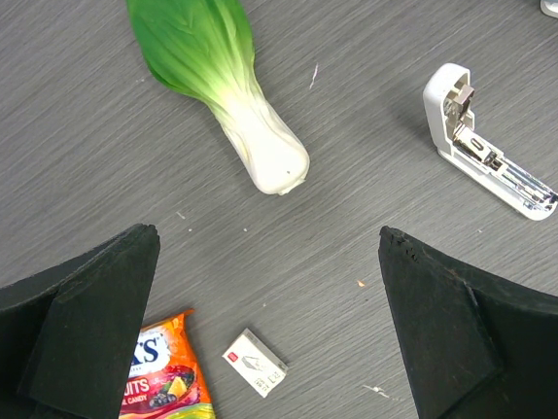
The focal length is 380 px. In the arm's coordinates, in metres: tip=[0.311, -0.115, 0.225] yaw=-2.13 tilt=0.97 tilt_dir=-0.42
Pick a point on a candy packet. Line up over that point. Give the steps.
Candy packet: pixel (165, 387)
Where the gripper would land: (313, 225)
Error right in the image ≈ -0.133 m
Error up in the image ≈ -0.147 m
Image right, in the arm's axes = (cos(yaw), sin(yaw)) = (cos(-2.13), sin(-2.13)) = (-0.531, -0.848)
Image up, in the arm's axes = (-sin(yaw), cos(yaw)) = (0.848, -0.531)
Move = error right × image right + error up × image up = -0.133 × (-0.531, -0.848) + (-0.147) × (0.848, -0.531) = (-0.054, 0.191) m
New position = tip + move = (0.311, -0.115) + (-0.054, 0.191) = (0.257, 0.076) m
Length of the move = √((-0.054)² + 0.191²) = 0.198 m
Already lined up (within 0.02 m)? 0.198 ≥ 0.02, so no
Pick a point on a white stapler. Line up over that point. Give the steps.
White stapler: pixel (448, 92)
Where the gripper would land: (313, 225)
Error right in the image ≈ 0.094 m
Error up in the image ≈ 0.082 m
Image right, in the arm's axes = (cos(yaw), sin(yaw)) = (cos(-2.13), sin(-2.13)) = (-0.531, -0.848)
Image up, in the arm's axes = (-sin(yaw), cos(yaw)) = (0.848, -0.531)
Move = error right × image right + error up × image up = 0.094 × (-0.531, -0.848) + 0.082 × (0.848, -0.531) = (0.020, -0.123) m
New position = tip + move = (0.311, -0.115) + (0.020, -0.123) = (0.331, -0.238) m
Length of the move = √(0.020² + (-0.123)²) = 0.125 m
Already lined up (within 0.02 m)? 0.125 ≥ 0.02, so no
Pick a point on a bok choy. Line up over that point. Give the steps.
Bok choy: pixel (190, 20)
Where the gripper would land: (313, 225)
Error right in the image ≈ -0.093 m
Error up in the image ≈ 0.168 m
Image right, in the arm's axes = (cos(yaw), sin(yaw)) = (cos(-2.13), sin(-2.13)) = (-0.531, -0.848)
Image up, in the arm's axes = (-sin(yaw), cos(yaw)) = (0.848, -0.531)
Move = error right × image right + error up × image up = -0.093 × (-0.531, -0.848) + 0.168 × (0.848, -0.531) = (0.192, -0.010) m
New position = tip + move = (0.311, -0.115) + (0.192, -0.010) = (0.503, -0.125) m
Length of the move = √(0.192² + (-0.010)²) = 0.192 m
Already lined up (within 0.02 m)? 0.192 ≥ 0.02, so no
